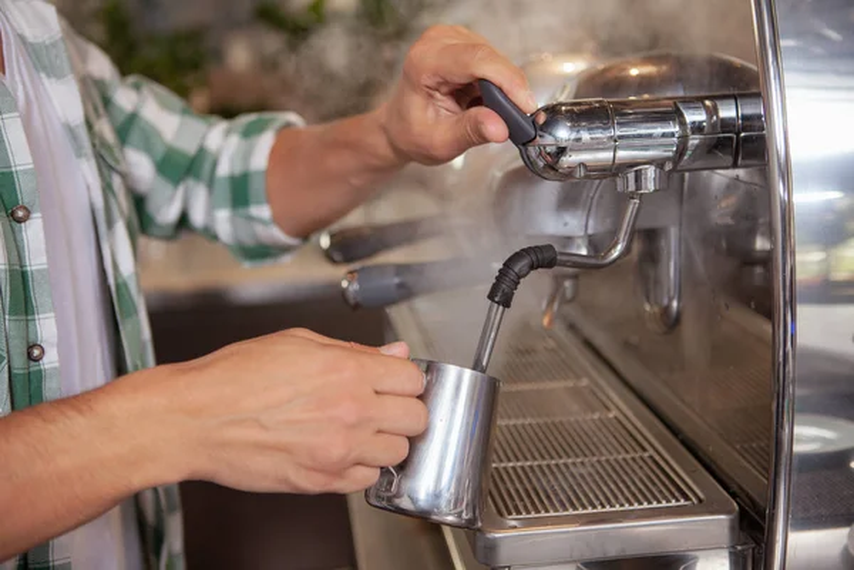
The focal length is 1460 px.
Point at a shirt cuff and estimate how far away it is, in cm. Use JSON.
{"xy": [256, 205], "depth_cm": 127.0}
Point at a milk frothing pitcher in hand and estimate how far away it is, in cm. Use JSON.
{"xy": [446, 451], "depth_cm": 84.2}
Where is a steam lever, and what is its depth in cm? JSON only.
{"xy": [508, 113], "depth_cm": 88.3}
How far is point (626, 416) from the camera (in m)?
1.079
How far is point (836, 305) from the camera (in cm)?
85.3
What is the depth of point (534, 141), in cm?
86.3
